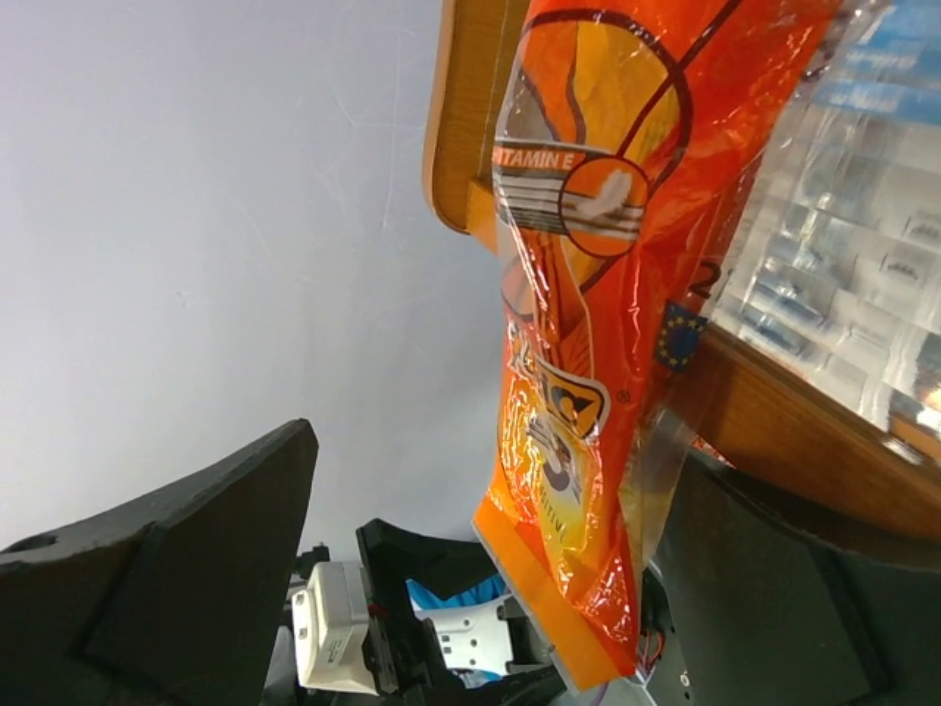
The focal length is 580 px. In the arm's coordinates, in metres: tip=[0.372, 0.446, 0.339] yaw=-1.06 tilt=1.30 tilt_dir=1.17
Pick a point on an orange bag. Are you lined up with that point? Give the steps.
Orange bag: pixel (641, 106)
Where the gripper would land, going straight down: (851, 408)
Offset right in the image ≈ 0.070 m (measured parallel to the ground, though from here the point appears left of the landing spot)
Offset up in the image ≈ 0.056 m
Image right, in the arm's axes = (cos(yaw), sin(yaw)) = (cos(-1.06), sin(-1.06)) = (0.489, -0.872)
Image up, in the arm's axes = (-sin(yaw), cos(yaw)) = (0.872, 0.489)
Move = offset right × image right + offset up × image up = 0.070 × (0.489, -0.872) + 0.056 × (0.872, 0.489) = (0.083, -0.034) m
Target = tip + move = (0.372, 0.446) + (0.083, -0.034) = (0.455, 0.412) m
Length of the move = √(0.083² + (-0.034)²) = 0.090 m
Lined up (within 0.02 m)? 0.090 ≥ 0.02, so no
